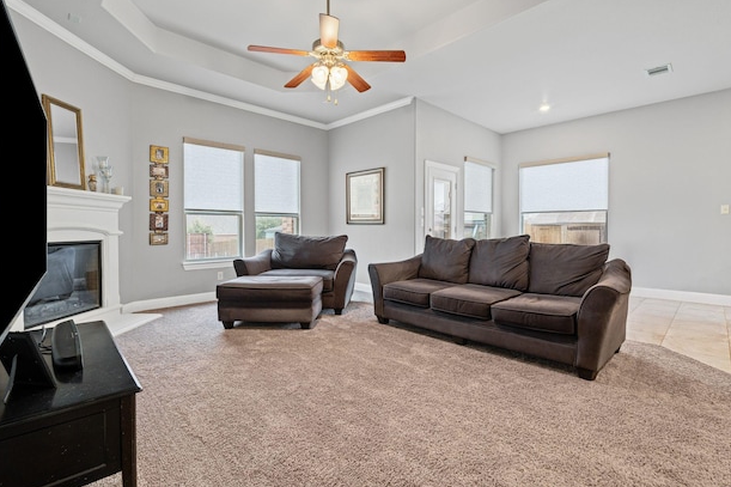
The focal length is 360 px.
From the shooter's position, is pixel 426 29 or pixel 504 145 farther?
pixel 504 145

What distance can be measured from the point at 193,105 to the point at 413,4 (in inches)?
121

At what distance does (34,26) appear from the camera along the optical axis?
300 cm

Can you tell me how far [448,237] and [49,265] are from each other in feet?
15.4

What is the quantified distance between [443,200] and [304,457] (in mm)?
4415

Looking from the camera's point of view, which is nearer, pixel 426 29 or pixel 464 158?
pixel 426 29

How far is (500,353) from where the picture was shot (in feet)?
9.25

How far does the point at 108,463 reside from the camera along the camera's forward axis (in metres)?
1.11

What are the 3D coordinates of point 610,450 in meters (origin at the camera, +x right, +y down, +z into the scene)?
(1.10, 0.93, 1.60)

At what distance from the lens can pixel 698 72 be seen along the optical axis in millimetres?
4049

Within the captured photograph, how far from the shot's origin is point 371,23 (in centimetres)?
353

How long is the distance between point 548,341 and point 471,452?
124 cm

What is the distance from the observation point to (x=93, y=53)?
11.8 feet

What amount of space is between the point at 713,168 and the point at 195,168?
269 inches

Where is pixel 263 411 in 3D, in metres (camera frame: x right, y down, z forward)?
(-0.55, 0.91, 1.95)

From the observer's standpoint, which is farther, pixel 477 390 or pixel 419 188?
pixel 419 188

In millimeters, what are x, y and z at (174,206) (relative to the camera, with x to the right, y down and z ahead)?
(-2447, -476, 4567)

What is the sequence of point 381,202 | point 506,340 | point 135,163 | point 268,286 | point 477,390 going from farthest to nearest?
point 381,202 > point 135,163 > point 268,286 > point 506,340 > point 477,390

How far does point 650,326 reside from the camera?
361 centimetres

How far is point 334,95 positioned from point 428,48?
176 cm

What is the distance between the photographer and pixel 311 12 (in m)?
3.34

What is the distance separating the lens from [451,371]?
2471 millimetres

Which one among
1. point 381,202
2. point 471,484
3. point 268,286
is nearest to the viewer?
point 471,484
